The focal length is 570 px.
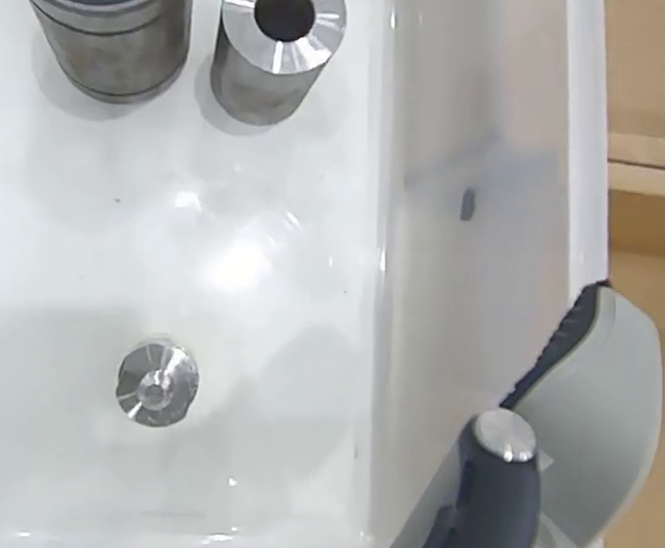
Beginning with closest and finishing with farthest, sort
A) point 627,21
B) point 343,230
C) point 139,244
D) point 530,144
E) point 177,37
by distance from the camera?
point 530,144 < point 177,37 < point 139,244 < point 343,230 < point 627,21

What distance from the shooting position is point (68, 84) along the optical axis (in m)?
0.202

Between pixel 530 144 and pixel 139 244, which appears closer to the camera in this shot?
pixel 530 144

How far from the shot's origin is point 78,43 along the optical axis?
0.157 metres

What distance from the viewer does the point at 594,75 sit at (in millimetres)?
141

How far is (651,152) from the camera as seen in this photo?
0.588 ft

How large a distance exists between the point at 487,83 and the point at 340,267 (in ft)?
0.280

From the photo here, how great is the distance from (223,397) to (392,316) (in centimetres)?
7.2

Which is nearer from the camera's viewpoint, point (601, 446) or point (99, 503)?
point (601, 446)

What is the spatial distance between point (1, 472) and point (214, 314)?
9.8 cm

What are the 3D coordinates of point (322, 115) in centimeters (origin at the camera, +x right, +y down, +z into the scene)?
(-0.5, -6.2, 22.7)

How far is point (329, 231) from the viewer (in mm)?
226

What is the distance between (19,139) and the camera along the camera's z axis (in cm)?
19.6

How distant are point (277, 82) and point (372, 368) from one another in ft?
0.373

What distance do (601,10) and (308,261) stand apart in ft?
0.404

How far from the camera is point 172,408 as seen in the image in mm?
166

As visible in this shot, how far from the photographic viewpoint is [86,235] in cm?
20.2

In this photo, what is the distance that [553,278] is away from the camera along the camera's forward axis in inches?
5.65

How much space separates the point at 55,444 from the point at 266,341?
88 millimetres

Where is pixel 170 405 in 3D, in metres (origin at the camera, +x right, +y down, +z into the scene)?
(-0.049, 0.040, 0.165)

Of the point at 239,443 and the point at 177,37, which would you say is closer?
the point at 177,37

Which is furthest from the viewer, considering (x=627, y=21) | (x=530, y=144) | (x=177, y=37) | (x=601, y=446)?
(x=627, y=21)

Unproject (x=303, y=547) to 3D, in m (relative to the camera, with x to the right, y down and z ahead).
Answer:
(-0.011, 0.105, 0.217)
